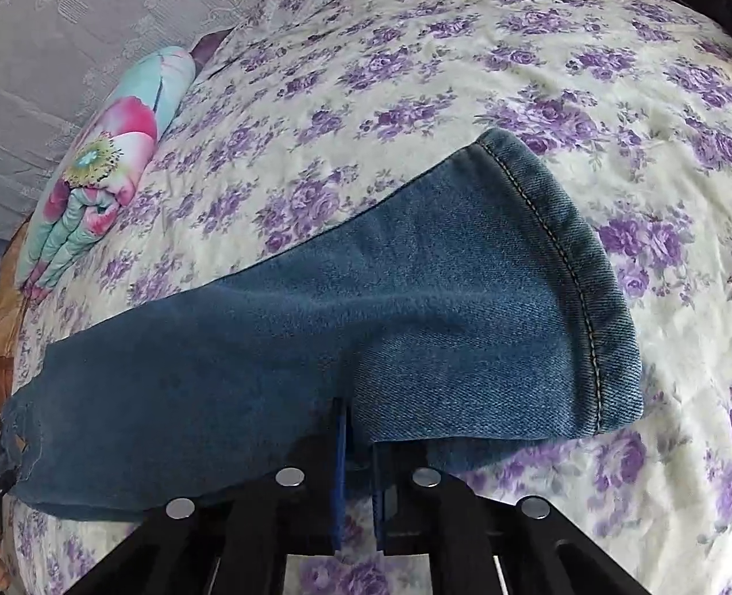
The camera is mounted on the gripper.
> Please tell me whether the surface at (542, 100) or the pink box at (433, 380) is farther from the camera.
There isn't a pink box in this view.
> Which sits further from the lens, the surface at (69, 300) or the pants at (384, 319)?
The surface at (69, 300).
